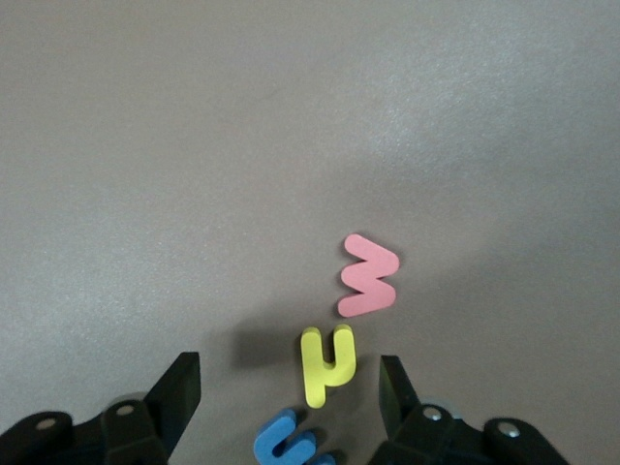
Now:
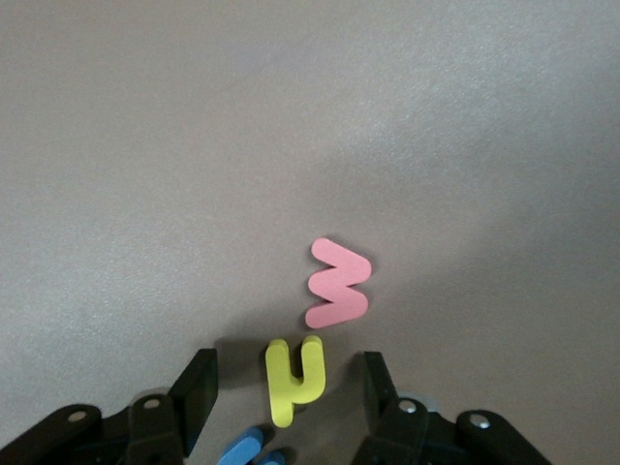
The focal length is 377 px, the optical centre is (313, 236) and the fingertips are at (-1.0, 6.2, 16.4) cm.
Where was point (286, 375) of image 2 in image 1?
[320, 360]
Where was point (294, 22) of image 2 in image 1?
[329, 37]
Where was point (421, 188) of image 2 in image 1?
[445, 189]
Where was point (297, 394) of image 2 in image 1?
[330, 378]
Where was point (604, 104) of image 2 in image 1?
[613, 113]
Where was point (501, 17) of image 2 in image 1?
[519, 34]
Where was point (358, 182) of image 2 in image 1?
[387, 183]
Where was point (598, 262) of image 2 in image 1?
[608, 259]
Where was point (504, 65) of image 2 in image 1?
[521, 77]
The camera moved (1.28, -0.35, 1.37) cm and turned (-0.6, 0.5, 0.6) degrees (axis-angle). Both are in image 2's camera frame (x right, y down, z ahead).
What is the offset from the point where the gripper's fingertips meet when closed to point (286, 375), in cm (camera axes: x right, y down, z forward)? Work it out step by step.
Match in image 1: (320, 360)
Lens distortion: small
With the camera's turn undone = (320, 360) rotated by (0.6, -0.5, -0.6) degrees = (318, 356)
Disparity in x = 318 - 286 = 32 px
Pixels from centre = 318 - 313 = 5 px
Depth = (focal length · move right - pixels from centre · move ahead) / disparity = (377 · 1.28 - 5 · 1.37) / 32 = (482.56 - 6.85) / 32 = 475.71 / 32 = 14.9 cm
Right of the camera = (x - centre x) · depth / focal length = (286 - 313) · 14.9 / 377 = -1.1 cm
Down from the camera = (y - centre y) · depth / focal length = (375 - 236) · 14.9 / 377 = 5.5 cm
Offset = (right, down, depth) - fingertips = (-1.1, 5.5, 14.9) - (-1.0, 6.2, 16.4) = (-0.1, -0.7, -1.5) cm
Between the fingers? yes
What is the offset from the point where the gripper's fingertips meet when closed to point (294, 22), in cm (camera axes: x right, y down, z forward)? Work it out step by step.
Match in image 1: (329, 37)
Lens distortion: small
With the camera's turn undone = (329, 37) rotated by (0.6, -0.5, -0.6) degrees = (324, 32)
Disparity in x = 324 - 294 = 30 px
Pixels from centre = 324 - 313 = 11 px
Depth = (focal length · move right - pixels from centre · move ahead) / disparity = (377 · 1.28 - 11 · 1.37) / 30 = (482.56 - 15.07) / 30 = 467.49 / 30 = 15.6 cm
Right of the camera = (x - centre x) · depth / focal length = (294 - 313) · 15.6 / 377 = -0.8 cm
Down from the camera = (y - centre y) · depth / focal length = (22 - 236) · 15.6 / 377 = -8.9 cm
Offset = (right, down, depth) - fingertips = (-0.8, -8.9, 15.6) - (-1.0, 6.2, 16.4) = (0.2, -15.1, -0.8) cm
Between the fingers? no
